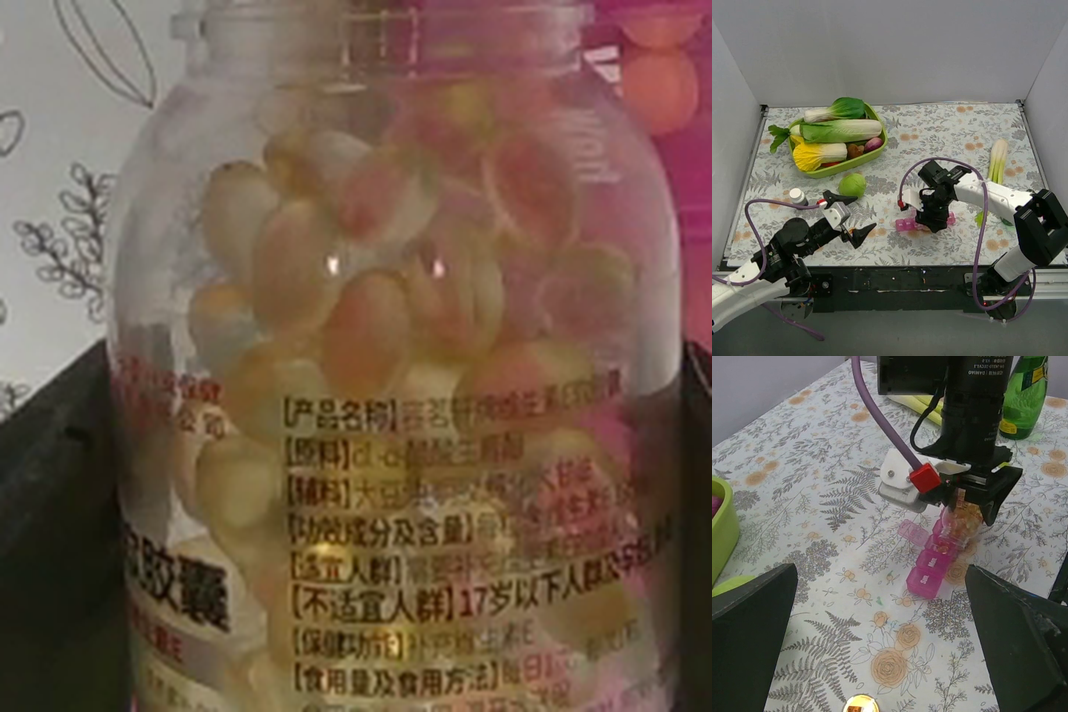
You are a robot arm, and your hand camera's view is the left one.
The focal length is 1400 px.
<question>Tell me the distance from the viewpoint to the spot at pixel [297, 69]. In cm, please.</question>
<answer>11.0</answer>
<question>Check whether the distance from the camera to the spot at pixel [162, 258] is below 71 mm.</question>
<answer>No.</answer>
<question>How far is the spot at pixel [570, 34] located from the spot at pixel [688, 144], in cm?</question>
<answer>3.3</answer>
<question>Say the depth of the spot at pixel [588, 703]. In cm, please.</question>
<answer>11.4</answer>
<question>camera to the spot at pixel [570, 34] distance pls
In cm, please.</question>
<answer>11.4</answer>
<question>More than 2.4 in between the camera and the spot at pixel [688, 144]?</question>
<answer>Yes.</answer>
